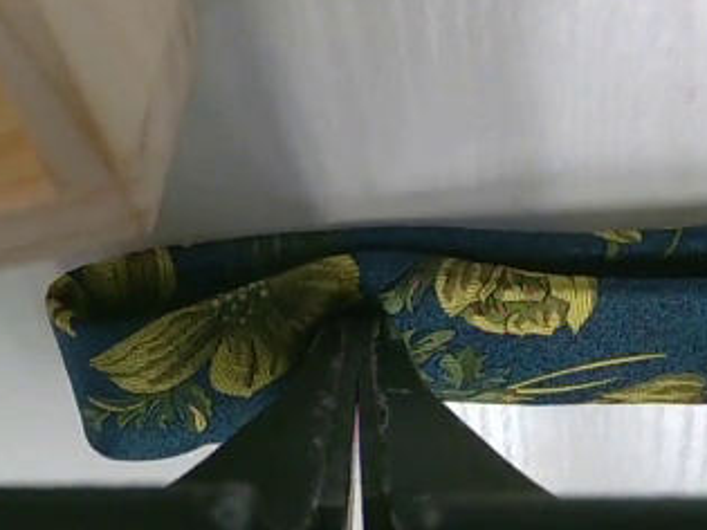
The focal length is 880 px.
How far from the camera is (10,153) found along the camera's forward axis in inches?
3.49

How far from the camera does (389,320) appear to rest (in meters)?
0.14

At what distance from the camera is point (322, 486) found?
3.20 inches

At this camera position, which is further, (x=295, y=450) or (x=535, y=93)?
(x=535, y=93)

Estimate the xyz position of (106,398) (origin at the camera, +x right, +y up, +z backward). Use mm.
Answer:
(-41, -22, -149)

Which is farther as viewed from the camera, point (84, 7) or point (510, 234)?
point (510, 234)

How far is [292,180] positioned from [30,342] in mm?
58

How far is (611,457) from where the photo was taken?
0.18m

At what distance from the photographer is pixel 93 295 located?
144 millimetres

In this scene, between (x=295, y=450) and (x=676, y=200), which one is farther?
(x=676, y=200)

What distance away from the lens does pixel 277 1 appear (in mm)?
116

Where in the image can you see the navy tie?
(652,326)

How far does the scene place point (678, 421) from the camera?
177mm

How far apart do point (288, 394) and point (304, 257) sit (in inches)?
1.35

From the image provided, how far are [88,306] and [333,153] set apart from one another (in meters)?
0.05

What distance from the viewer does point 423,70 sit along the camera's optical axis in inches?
4.82

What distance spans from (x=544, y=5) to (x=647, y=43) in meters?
0.02

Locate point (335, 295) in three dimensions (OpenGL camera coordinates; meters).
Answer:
(-0.003, -0.005, -0.141)
